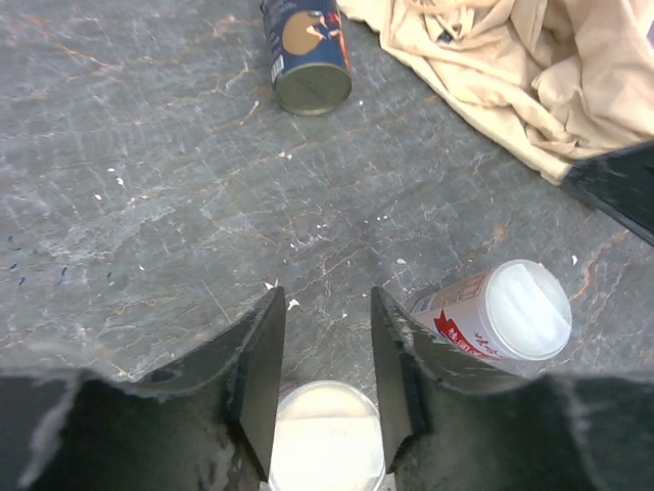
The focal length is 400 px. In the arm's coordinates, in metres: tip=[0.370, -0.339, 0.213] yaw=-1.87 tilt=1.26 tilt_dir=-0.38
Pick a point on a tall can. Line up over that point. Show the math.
Tall can: at (507, 312)
Going straight down, the gripper lands at: (269, 353)
Gap right in the image ≈ 0.135 m
Gap up in the image ≈ 0.016 m
Image right, in the arm's axes = (cos(yaw), sin(yaw)) = (cos(-1.87), sin(-1.87)) = (-0.295, -0.956)
Image up, in the arm's axes = (-sin(yaw), cos(yaw)) = (0.956, -0.295)
Move = gap right × image right + gap up × image up = 0.135 × (-0.295, -0.956) + 0.016 × (0.956, -0.295) = (-0.025, -0.134) m
Target = tip + move = (0.370, -0.339) + (-0.025, -0.134) = (0.345, -0.473) m
Distance to move = √((-0.025)² + (-0.134)²) = 0.136 m
Lined up before the move (within 0.02 m)? 0.136 ≥ 0.02, so no
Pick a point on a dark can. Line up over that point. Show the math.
Dark can: at (310, 72)
Going straight down, the gripper lands at: (269, 353)
Gap right in the image ≈ 0.014 m
Gap up in the image ≈ 0.228 m
Image right, in the arm's axes = (cos(yaw), sin(yaw)) = (cos(-1.87), sin(-1.87)) = (-0.295, -0.956)
Image up, in the arm's axes = (-sin(yaw), cos(yaw)) = (0.956, -0.295)
Move = gap right × image right + gap up × image up = 0.014 × (-0.295, -0.956) + 0.228 × (0.956, -0.295) = (0.214, -0.081) m
Target = tip + move = (0.370, -0.339) + (0.214, -0.081) = (0.584, -0.420) m
Distance to move = √(0.214² + (-0.081)²) = 0.229 m
Lined up before the move (within 0.02 m)? 0.229 ≥ 0.02, so no
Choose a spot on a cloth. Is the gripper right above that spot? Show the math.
Cloth: at (550, 77)
Going straight down, the gripper lands at: (269, 353)
Gap right in the image ≈ 0.279 m
Gap up in the image ≈ 0.289 m
Image right, in the arm's axes = (cos(yaw), sin(yaw)) = (cos(-1.87), sin(-1.87)) = (-0.295, -0.956)
Image up, in the arm's axes = (-sin(yaw), cos(yaw)) = (0.956, -0.295)
Move = gap right × image right + gap up × image up = 0.279 × (-0.295, -0.956) + 0.289 × (0.956, -0.295) = (0.194, -0.352) m
Target = tip + move = (0.370, -0.339) + (0.194, -0.352) = (0.564, -0.691) m
Distance to move = √(0.194² + (-0.352)²) = 0.402 m
Lined up (within 0.02 m)? 0.402 ≥ 0.02, so no
